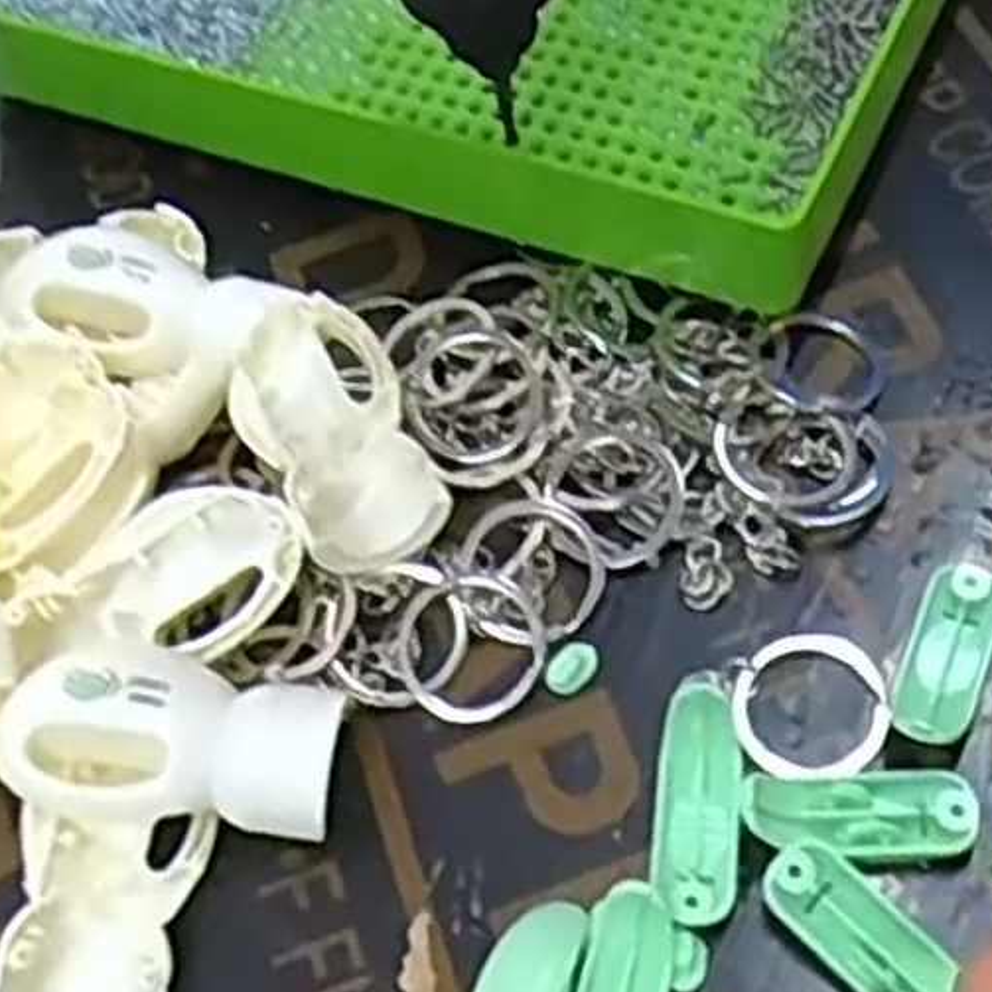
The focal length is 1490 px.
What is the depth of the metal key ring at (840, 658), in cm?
28.3
